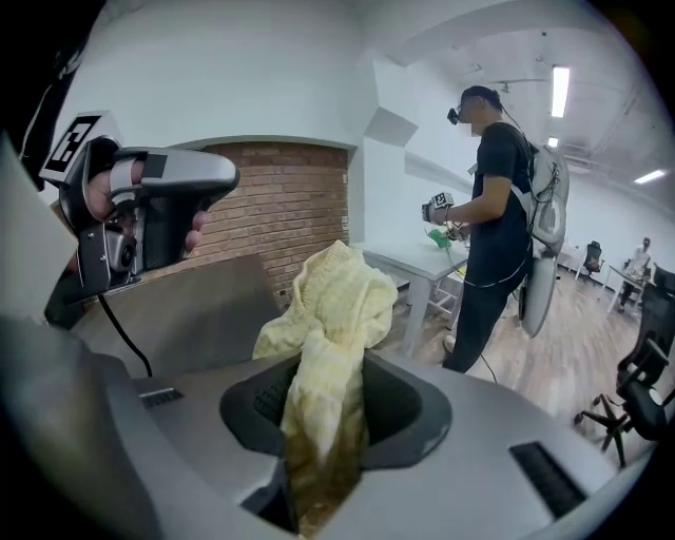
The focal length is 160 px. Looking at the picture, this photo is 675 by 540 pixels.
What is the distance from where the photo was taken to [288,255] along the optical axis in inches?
40.31

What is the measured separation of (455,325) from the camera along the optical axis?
1.20 meters

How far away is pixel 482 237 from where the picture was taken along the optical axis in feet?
1.57

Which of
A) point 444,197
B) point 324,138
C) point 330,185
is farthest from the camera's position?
point 330,185

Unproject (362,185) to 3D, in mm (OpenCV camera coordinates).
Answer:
(163, -560, 945)

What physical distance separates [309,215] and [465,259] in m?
0.95

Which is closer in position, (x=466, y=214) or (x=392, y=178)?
(x=466, y=214)

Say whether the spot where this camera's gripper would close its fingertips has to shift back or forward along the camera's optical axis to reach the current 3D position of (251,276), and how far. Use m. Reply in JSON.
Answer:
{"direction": "forward", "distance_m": 0.508}

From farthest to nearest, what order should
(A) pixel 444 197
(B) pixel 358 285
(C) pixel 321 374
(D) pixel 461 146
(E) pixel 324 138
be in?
1. (D) pixel 461 146
2. (E) pixel 324 138
3. (A) pixel 444 197
4. (B) pixel 358 285
5. (C) pixel 321 374

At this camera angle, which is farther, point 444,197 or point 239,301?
point 444,197

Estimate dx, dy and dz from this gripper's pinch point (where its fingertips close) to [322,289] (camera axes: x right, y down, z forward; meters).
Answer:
(-0.004, -0.040, 0.013)

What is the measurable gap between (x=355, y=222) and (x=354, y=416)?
1116 millimetres

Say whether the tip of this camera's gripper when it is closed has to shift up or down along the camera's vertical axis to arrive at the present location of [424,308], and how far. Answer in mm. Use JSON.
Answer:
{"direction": "down", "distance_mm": 105}

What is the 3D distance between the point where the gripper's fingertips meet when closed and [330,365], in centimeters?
1.8

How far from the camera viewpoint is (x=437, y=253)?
0.78 meters

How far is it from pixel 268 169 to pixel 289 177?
0.439 ft

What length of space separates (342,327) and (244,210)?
3.132 ft

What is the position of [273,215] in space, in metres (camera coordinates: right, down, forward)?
(-0.380, -0.341, 0.895)

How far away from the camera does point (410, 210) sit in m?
1.48

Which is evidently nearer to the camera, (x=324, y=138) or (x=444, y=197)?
(x=444, y=197)

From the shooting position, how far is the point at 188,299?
1.495 ft

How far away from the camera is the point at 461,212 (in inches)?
19.29

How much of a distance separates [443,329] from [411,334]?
2.453 ft

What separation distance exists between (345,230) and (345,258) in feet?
3.62

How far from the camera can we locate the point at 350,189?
3.452 ft

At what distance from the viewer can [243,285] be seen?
21.73 inches

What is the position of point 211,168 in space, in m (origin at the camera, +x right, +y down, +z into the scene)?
(-0.091, -0.076, 0.086)
